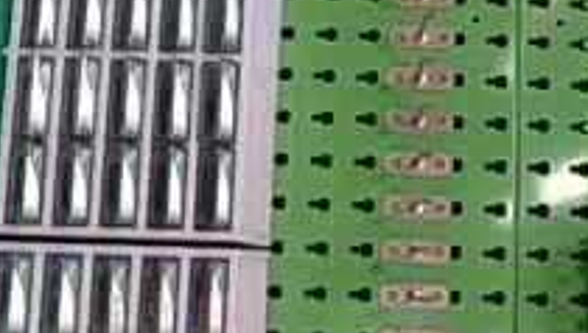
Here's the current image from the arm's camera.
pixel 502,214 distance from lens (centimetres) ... 66.7
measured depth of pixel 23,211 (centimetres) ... 56.9
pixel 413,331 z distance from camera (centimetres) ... 64.7
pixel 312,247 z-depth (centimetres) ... 68.9
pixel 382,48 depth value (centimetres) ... 70.8
